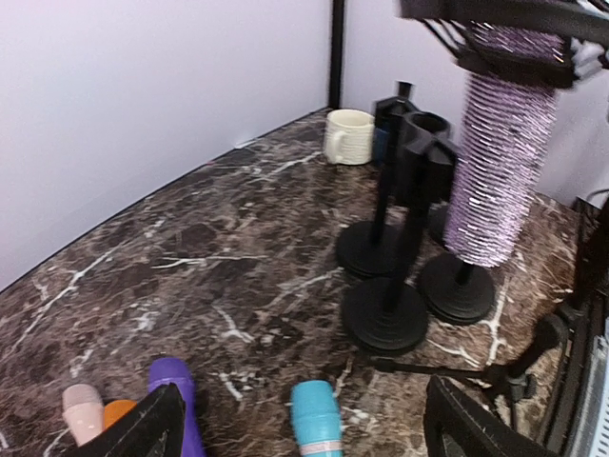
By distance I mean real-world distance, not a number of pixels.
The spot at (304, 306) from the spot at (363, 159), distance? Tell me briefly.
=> 35.5cm or so.
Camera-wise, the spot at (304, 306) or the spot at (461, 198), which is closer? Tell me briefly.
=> Going with the spot at (461, 198).
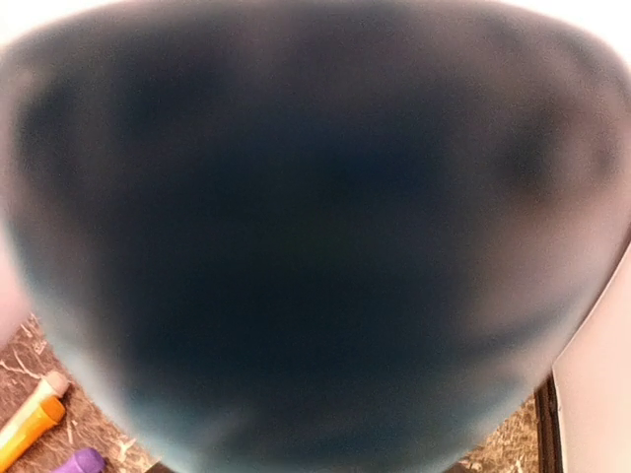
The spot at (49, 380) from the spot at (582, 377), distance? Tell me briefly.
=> 93.1cm or so.
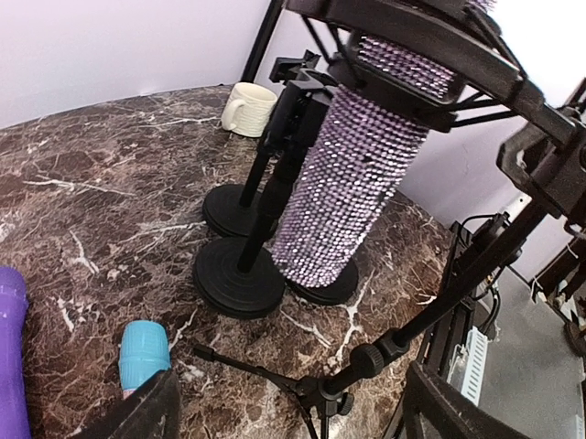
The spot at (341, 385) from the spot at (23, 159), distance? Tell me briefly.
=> 50.0cm or so.
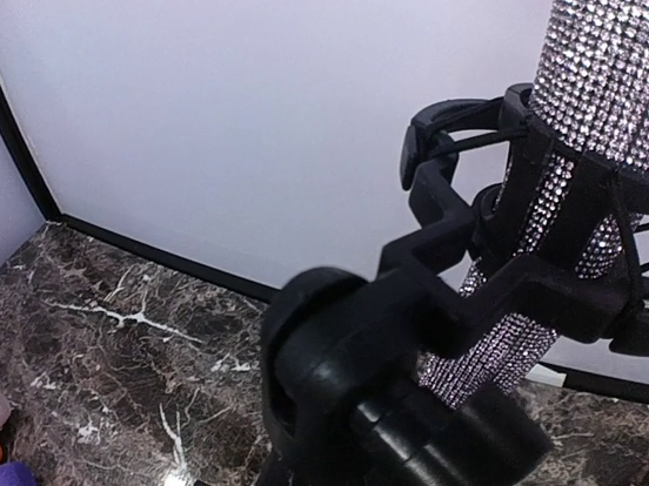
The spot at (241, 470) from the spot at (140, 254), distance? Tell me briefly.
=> 37.0cm or so.
